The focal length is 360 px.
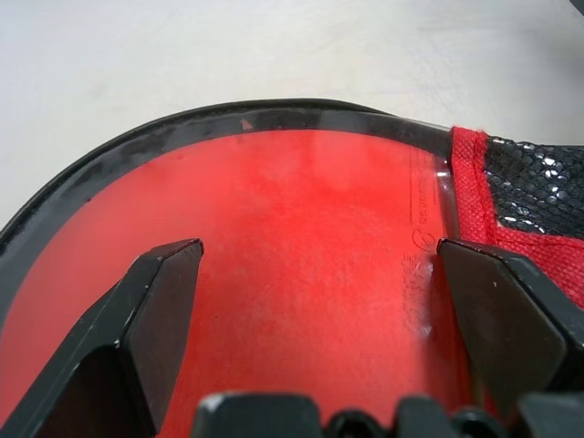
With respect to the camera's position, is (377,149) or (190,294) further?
(377,149)

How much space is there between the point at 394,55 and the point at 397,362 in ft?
0.546

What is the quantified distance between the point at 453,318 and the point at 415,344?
1.4 centimetres

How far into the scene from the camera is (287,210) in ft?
0.402

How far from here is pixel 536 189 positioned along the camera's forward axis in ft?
0.370

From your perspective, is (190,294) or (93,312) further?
(190,294)

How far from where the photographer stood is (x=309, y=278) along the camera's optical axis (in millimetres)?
107

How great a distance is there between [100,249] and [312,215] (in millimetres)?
72

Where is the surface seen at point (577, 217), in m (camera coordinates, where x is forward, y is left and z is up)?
(0.107, -0.086, 0.002)

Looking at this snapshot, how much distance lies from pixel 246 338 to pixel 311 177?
0.060 m

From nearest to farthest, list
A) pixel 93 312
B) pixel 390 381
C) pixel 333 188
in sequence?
1. pixel 93 312
2. pixel 390 381
3. pixel 333 188

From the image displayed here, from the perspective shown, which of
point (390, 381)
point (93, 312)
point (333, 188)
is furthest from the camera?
point (333, 188)

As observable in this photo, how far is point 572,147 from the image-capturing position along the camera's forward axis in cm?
11.7

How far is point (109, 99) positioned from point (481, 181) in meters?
0.181

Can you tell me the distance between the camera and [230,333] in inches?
4.05

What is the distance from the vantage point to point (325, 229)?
11.6 cm

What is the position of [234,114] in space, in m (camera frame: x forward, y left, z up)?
(0.155, 0.024, 0.047)

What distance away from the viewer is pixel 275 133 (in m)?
0.146

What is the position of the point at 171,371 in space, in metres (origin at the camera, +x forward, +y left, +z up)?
(0.076, 0.025, -0.031)

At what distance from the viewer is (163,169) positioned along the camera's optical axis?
0.457ft

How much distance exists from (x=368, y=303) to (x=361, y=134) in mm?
70

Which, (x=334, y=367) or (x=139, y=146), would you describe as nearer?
(x=334, y=367)

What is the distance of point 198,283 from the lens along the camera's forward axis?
115 millimetres
